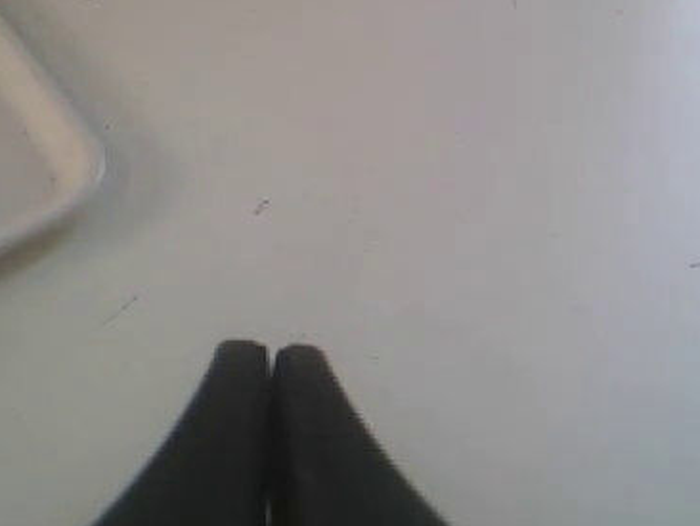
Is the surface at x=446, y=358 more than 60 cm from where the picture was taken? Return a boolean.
False
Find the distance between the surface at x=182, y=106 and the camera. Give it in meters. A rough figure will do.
Relative to the camera, the surface at x=182, y=106 sits at a depth of 0.37 m.
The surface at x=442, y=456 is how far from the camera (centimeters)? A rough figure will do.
The surface at x=442, y=456 sits 27 cm from the camera.
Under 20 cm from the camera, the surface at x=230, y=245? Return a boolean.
False
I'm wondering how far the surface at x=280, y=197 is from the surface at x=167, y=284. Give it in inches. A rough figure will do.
Measured in 3D, the distance from the surface at x=167, y=284 to the surface at x=280, y=197 is 2 in.
